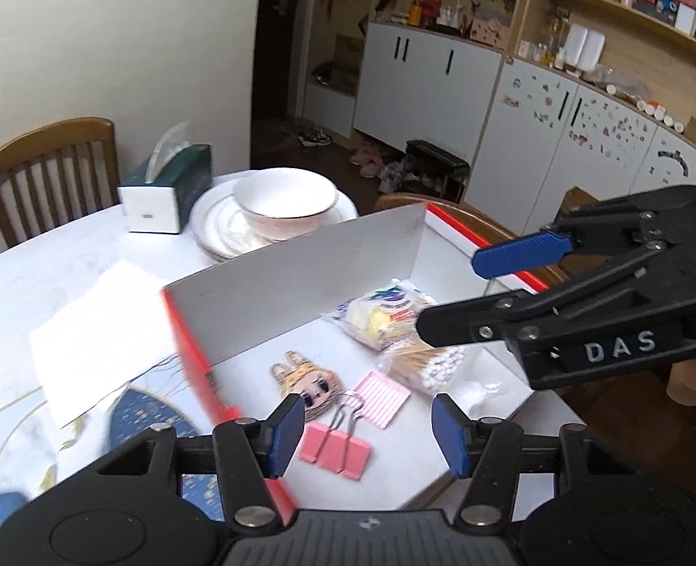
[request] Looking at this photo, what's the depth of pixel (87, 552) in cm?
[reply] 4 centimeters
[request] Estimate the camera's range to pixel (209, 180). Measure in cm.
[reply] 56 centimeters
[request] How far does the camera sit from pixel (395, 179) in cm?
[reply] 224 centimeters
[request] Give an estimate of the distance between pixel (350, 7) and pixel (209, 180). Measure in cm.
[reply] 244 centimeters
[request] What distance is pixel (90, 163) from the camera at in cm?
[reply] 89 centimeters
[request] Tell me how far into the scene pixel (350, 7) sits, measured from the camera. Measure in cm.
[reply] 221 centimeters
